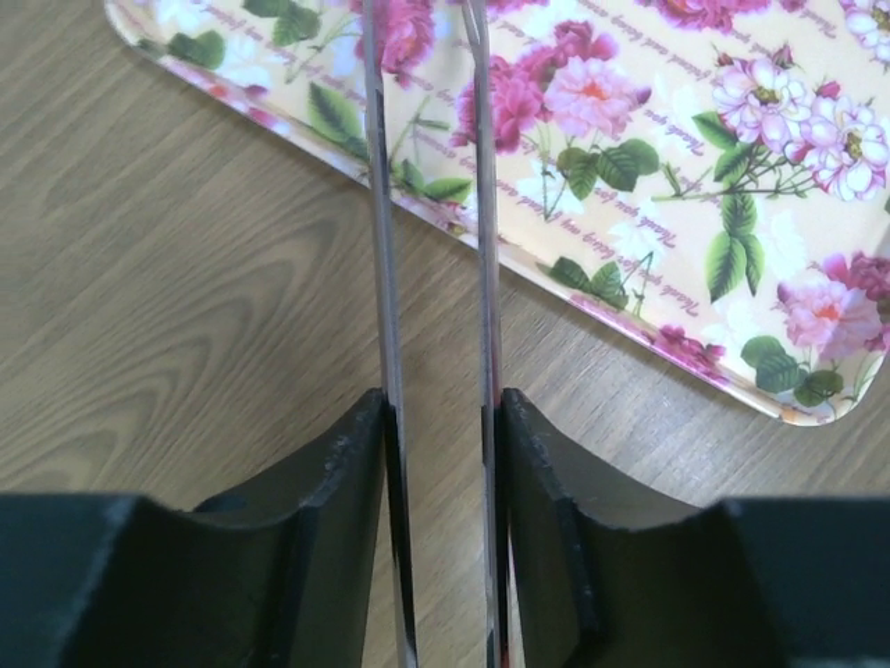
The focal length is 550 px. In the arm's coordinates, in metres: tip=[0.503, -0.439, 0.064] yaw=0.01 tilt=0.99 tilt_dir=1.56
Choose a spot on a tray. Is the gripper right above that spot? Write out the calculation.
Tray: at (666, 169)
Where the gripper would land: (440, 401)
Error right in the image: about 0.084 m
Error up in the image: about 0.083 m
Image right, in the arm's axes = (cos(yaw), sin(yaw)) = (cos(0.01), sin(0.01)) = (1.000, 0.010)
Image up, in the arm's axes = (-sin(yaw), cos(yaw)) = (-0.010, 1.000)
Move = error right * image right + error up * image up = 0.084 * (1.000, 0.010) + 0.083 * (-0.010, 1.000) = (0.083, 0.084) m
Goal = tip + move = (0.503, -0.439) + (0.083, 0.084) = (0.586, -0.355) m
Length of the move = sqrt(0.083^2 + 0.084^2) = 0.118 m
Lined up (within 0.02 m)? 0.118 >= 0.02, so no
